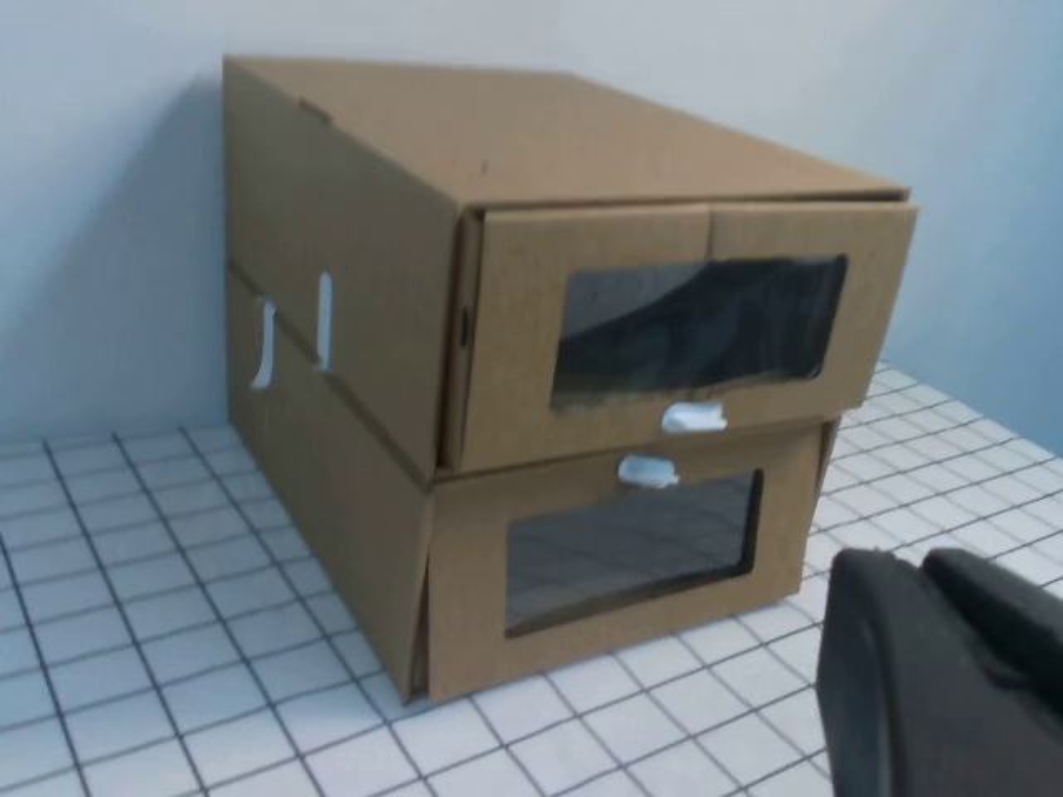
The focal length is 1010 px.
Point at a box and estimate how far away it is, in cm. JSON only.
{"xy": [537, 266], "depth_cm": 40.6}
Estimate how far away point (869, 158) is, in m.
0.890
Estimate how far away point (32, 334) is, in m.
0.631
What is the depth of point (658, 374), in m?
0.479
